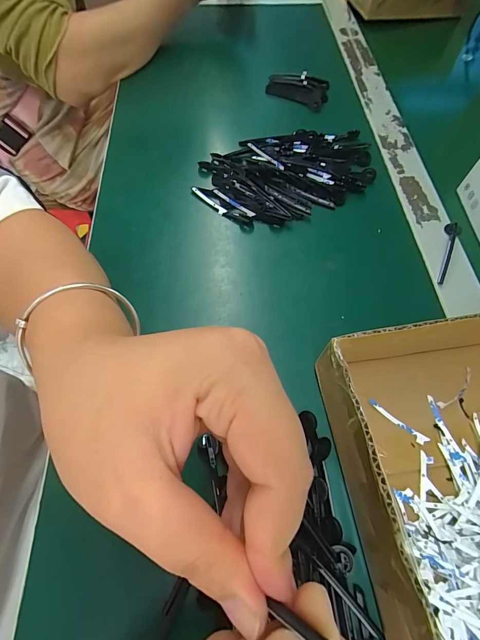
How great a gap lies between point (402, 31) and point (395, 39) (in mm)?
14

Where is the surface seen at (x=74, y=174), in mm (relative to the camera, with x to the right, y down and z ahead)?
(-316, -279, 621)

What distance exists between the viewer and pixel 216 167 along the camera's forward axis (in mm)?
337

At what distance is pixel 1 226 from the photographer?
211 mm

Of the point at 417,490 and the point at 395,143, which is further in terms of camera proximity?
the point at 395,143

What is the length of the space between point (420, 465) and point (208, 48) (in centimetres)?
56.3

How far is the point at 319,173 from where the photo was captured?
1.063 feet

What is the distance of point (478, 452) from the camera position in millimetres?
209

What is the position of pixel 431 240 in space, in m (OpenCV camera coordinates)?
(0.176, -0.074, 0.299)

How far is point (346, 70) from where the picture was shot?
43.1 cm

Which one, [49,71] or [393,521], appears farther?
[49,71]

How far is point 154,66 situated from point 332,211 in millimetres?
347

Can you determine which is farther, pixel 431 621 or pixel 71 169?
pixel 71 169

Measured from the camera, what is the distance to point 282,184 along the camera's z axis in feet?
1.038

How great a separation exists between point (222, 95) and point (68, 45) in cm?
19.3

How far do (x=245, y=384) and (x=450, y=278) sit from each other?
0.263 meters

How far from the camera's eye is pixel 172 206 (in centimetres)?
32.2

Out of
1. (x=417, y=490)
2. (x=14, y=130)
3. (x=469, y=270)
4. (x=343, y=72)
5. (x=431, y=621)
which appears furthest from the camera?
(x=14, y=130)

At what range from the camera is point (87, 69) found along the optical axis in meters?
0.381

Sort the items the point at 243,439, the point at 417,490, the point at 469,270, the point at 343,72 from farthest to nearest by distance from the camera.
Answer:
1. the point at 343,72
2. the point at 469,270
3. the point at 417,490
4. the point at 243,439

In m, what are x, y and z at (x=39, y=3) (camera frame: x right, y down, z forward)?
(-0.204, -0.321, 0.329)

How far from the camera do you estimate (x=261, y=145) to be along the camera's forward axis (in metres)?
0.342

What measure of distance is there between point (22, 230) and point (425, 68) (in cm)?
74.0
